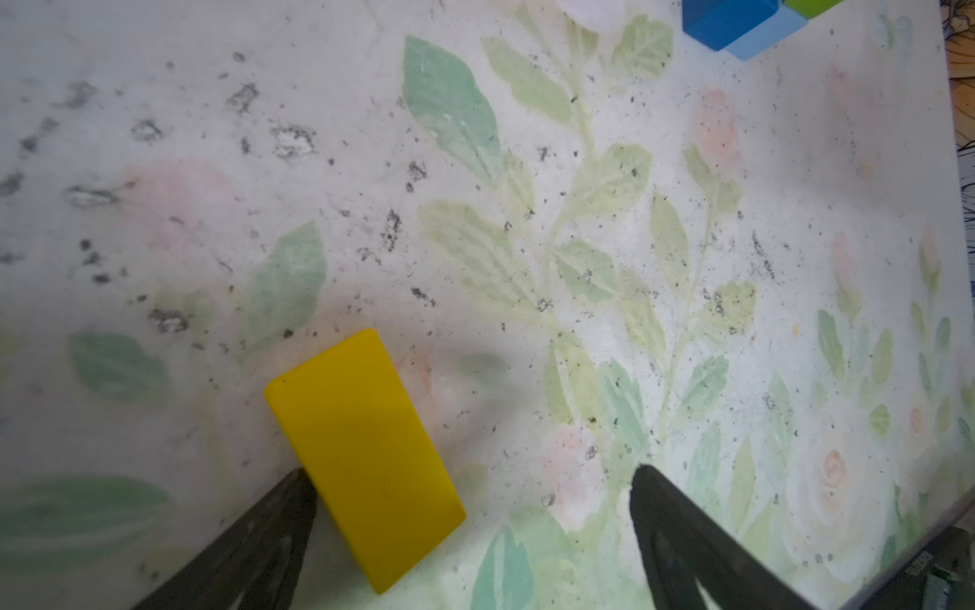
Operator: Horizontal and vertical move so the jaws point at the dark blue cube?
Robot: Right: 130 millimeters, up: 126 millimeters.
Operator: Forward gap along the tool axis between gripper tips and the dark blue cube?
Robot: 156 millimeters.
